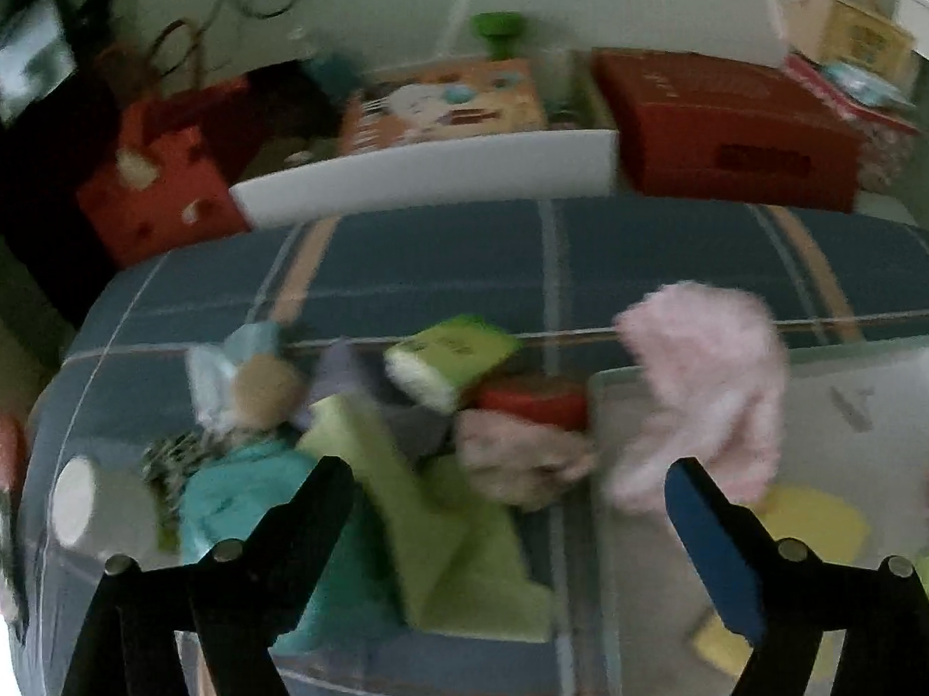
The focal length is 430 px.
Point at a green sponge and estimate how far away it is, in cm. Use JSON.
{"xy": [453, 359], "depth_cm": 22.3}
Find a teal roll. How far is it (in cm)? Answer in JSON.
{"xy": [243, 495], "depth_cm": 13.5}
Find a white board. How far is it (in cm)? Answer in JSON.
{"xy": [432, 177], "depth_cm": 38.4}
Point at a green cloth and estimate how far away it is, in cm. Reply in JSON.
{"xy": [439, 537], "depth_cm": 17.9}
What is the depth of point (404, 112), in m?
0.43
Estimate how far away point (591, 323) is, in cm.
27.3
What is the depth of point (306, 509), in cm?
8.4
